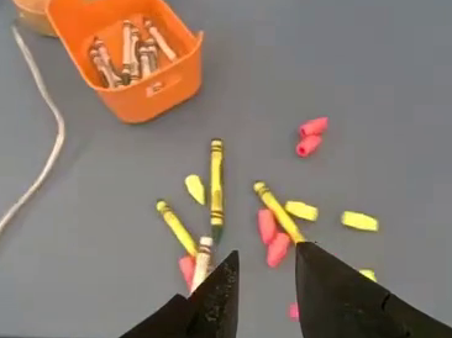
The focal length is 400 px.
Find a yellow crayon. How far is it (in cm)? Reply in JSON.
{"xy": [171, 218], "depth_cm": 31.2}
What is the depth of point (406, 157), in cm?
32.1
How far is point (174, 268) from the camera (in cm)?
30.1
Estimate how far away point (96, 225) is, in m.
0.325
